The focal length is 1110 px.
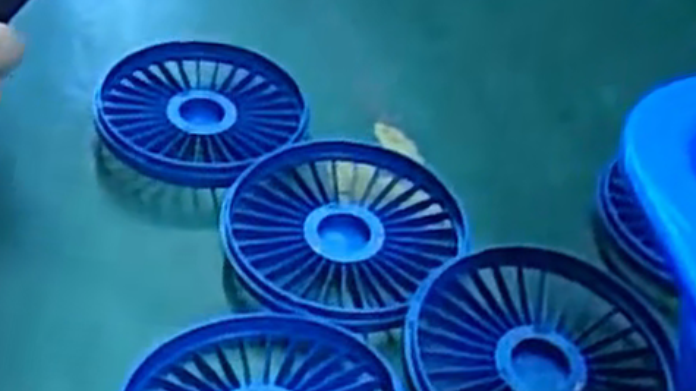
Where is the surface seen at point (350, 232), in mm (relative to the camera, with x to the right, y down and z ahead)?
(1, 14, 418)

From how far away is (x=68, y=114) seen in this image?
469mm

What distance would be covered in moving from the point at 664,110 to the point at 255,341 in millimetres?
153

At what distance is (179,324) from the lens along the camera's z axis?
0.376 metres

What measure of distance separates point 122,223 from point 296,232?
2.80 inches

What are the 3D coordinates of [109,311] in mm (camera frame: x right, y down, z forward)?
(-85, 41, 388)

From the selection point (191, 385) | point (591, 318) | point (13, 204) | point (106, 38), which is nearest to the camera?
point (191, 385)

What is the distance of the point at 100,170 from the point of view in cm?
44.2

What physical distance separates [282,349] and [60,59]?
0.666 feet

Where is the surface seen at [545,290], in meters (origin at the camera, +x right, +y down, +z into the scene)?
(0.067, 0.033, 0.395)

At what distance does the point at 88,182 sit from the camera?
17.35 inches

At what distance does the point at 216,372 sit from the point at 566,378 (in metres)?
0.115

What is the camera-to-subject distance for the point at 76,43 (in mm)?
513

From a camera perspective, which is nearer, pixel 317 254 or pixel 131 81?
pixel 317 254

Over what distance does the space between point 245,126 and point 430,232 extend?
97 mm

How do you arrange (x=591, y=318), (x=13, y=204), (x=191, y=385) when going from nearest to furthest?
1. (x=191, y=385)
2. (x=591, y=318)
3. (x=13, y=204)

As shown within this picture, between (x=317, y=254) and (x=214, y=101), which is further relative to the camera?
(x=214, y=101)

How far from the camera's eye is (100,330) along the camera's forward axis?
37.8cm

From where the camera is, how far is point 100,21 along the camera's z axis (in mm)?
531

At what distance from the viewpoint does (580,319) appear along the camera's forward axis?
390 mm

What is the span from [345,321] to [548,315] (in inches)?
2.73

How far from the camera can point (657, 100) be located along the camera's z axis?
0.310 metres
